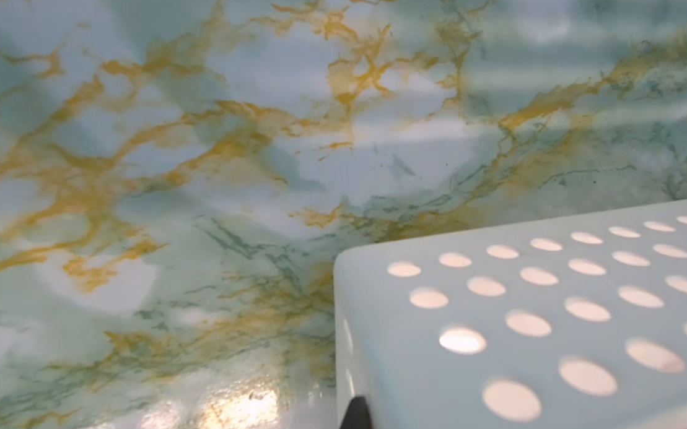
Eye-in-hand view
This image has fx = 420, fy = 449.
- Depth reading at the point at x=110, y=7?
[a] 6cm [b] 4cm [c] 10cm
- c
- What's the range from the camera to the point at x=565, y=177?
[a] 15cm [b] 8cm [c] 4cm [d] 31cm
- a
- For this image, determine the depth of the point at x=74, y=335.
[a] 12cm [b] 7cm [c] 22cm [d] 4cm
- a
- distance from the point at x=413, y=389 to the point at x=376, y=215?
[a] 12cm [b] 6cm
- b
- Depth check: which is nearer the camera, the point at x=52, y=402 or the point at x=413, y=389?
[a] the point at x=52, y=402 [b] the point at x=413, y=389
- b
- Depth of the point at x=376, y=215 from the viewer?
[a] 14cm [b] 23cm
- a
